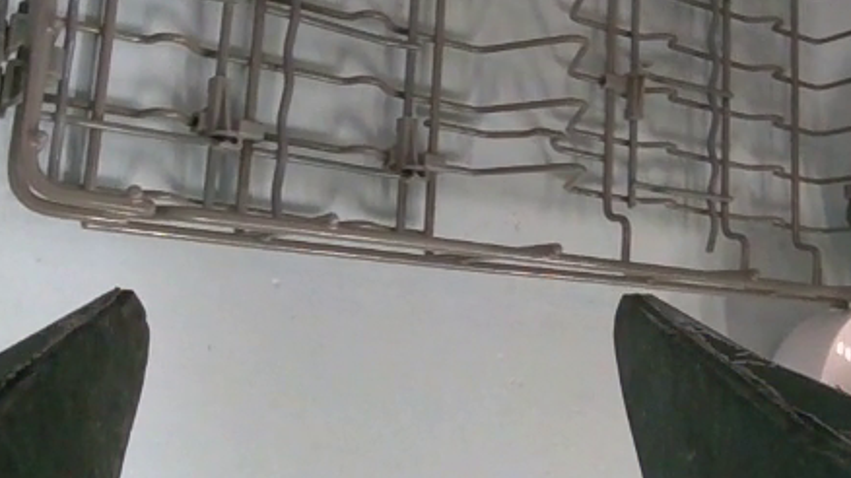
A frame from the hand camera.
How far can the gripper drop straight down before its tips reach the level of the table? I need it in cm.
18.7
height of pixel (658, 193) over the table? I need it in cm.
0.0
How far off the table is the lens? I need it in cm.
32.0
